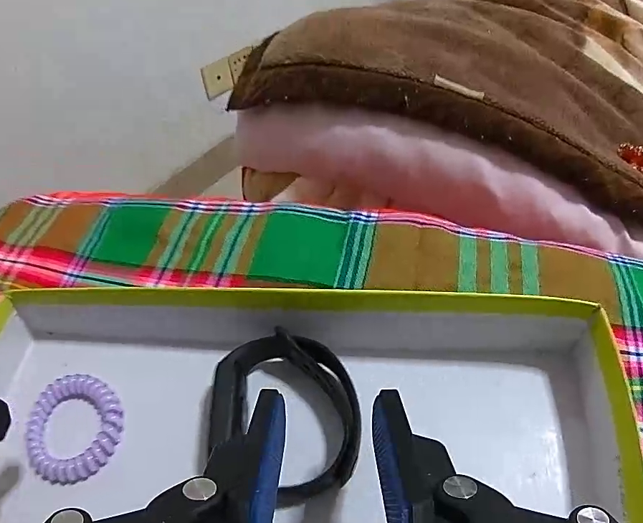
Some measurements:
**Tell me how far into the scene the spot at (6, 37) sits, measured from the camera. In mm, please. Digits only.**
578

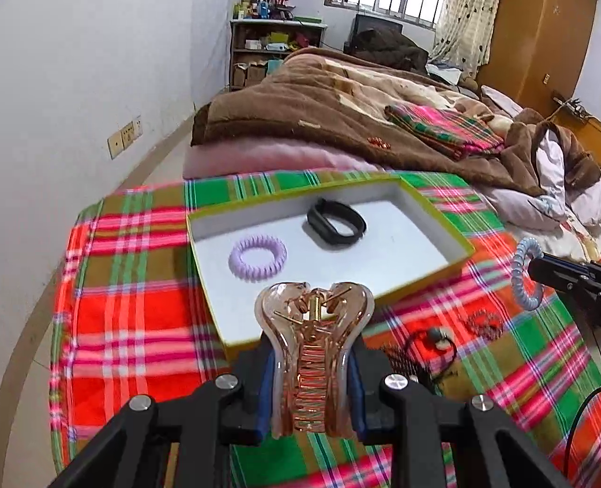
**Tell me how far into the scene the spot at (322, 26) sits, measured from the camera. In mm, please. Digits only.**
1708

